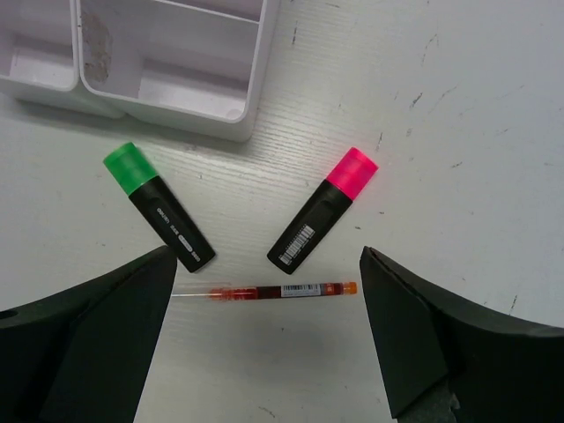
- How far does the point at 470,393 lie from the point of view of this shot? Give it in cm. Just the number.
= 6.6
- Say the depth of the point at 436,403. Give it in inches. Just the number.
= 3.1
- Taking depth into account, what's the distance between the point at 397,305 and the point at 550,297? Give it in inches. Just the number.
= 10.0
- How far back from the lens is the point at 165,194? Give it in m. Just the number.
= 0.251
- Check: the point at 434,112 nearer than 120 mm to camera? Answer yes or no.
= no
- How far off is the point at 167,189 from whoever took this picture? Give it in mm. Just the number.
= 255
